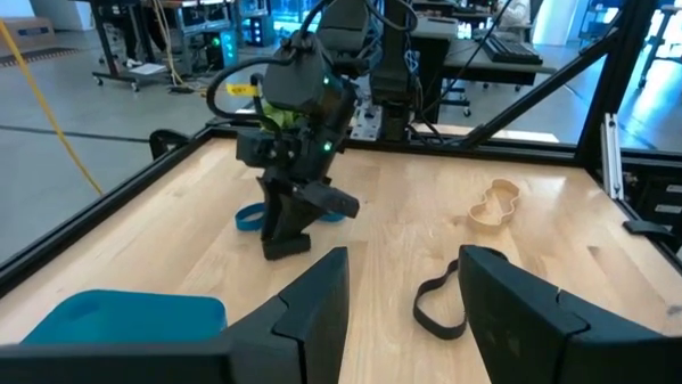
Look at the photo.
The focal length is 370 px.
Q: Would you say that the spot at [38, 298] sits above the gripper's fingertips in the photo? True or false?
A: False.
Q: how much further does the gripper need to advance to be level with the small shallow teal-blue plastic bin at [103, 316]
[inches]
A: Roughly 5.6 inches.
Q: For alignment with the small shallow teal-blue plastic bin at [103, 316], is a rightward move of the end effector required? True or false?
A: false
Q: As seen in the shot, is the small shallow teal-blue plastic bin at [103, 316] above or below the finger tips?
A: Below.
